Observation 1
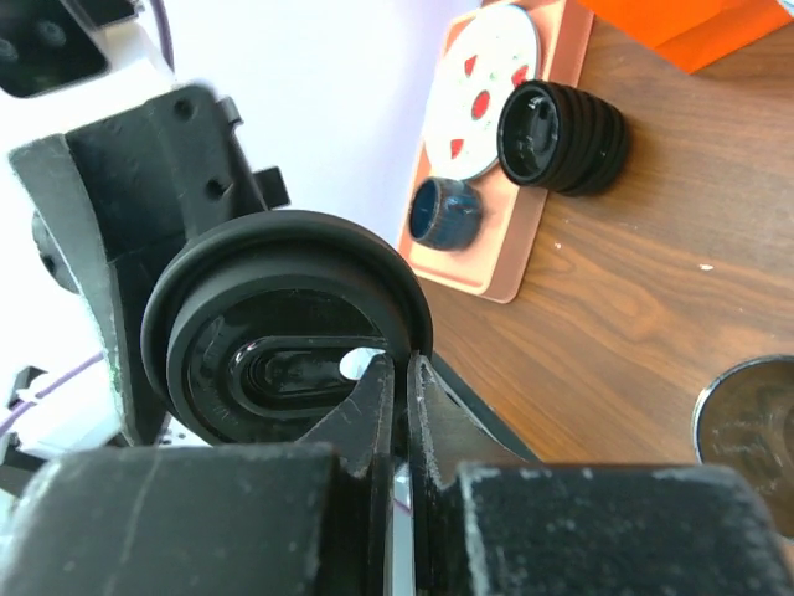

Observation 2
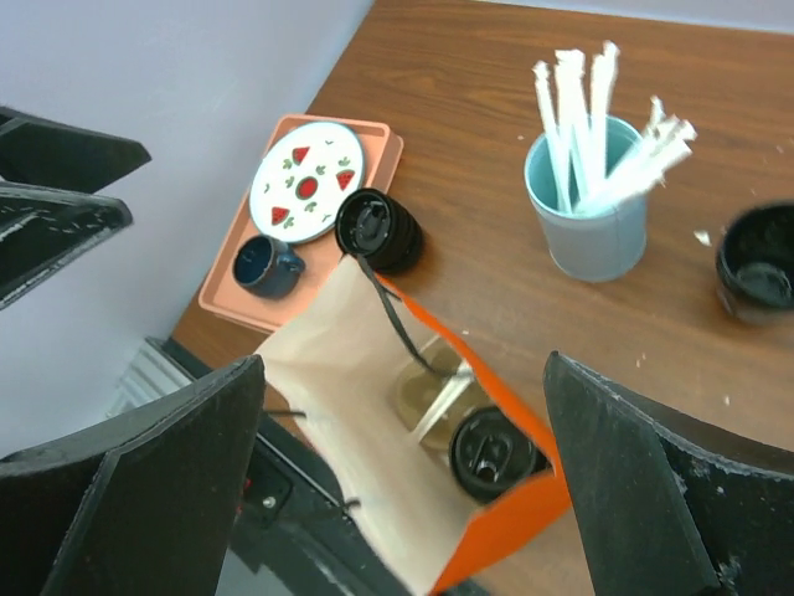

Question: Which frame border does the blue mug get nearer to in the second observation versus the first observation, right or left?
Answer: Left

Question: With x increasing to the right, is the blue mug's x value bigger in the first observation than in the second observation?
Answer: Yes

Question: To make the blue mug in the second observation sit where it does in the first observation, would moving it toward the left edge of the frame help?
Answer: No

